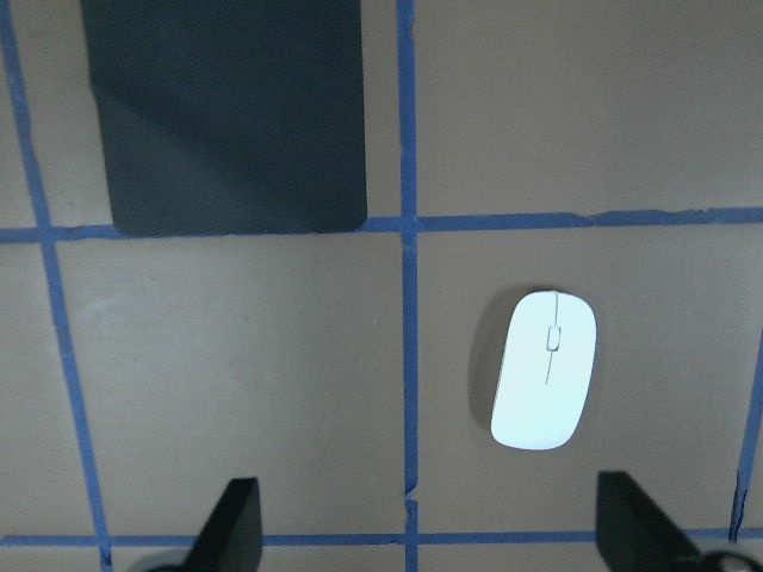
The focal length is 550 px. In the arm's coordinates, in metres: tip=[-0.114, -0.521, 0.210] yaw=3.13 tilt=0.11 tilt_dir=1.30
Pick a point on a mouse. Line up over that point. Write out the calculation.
Mouse: pixel (546, 366)
Spot straight below the gripper: (411, 305)
Gap right in the picture ≈ 0.084 m
Gap up in the picture ≈ -0.037 m
Picture right, in the arm's axes = (cos(yaw), sin(yaw)) = (cos(3.13), sin(3.13)) = (-1.000, 0.012)
Picture up, in the arm's axes = (-sin(yaw), cos(yaw)) = (-0.012, -1.000)
Move = gap right × picture right + gap up × picture up = 0.084 × (-1.000, 0.012) + (-0.037) × (-0.012, -1.000) = (-0.084, 0.038) m
Goal = tip + move = (-0.114, -0.521) + (-0.084, 0.038) = (-0.198, -0.483) m
Length of the move = √((-0.084)² + 0.038²) = 0.092 m
Lined up before moving (within 0.02 m)? 0.092 ≥ 0.02, so no
